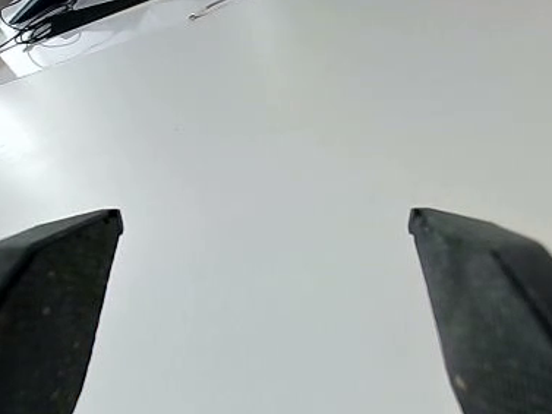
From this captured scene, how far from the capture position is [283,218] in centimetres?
19.6

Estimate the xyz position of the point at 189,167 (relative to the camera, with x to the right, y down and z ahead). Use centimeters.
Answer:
(-4.9, -2.2, 25.1)

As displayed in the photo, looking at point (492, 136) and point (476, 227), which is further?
point (492, 136)

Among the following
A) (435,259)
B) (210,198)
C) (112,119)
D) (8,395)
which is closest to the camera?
(8,395)

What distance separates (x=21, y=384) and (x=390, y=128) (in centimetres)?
18.6

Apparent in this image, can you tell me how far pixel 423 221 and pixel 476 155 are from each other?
0.341 feet

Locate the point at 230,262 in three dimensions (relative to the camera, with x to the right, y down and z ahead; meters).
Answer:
(-0.019, 0.023, 0.188)

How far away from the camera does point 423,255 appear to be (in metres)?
0.093

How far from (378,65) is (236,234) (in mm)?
137

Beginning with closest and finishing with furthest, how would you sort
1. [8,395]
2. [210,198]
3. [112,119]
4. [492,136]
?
[8,395] → [492,136] → [210,198] → [112,119]

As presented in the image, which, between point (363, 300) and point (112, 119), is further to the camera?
point (112, 119)

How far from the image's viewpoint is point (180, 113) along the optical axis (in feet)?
0.991

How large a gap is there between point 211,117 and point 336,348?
0.603 feet

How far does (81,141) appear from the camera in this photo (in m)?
0.324

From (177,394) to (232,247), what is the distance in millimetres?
63

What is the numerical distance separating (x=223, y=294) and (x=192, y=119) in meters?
0.151

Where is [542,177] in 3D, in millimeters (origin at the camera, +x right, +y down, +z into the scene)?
(97, -11, 162)

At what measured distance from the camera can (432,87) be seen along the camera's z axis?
0.225m

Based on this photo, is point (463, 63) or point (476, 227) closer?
point (476, 227)

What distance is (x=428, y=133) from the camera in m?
0.201

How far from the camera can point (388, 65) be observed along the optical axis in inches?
10.03

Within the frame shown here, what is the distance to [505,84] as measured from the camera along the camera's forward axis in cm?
20.6

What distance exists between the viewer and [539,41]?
220 millimetres
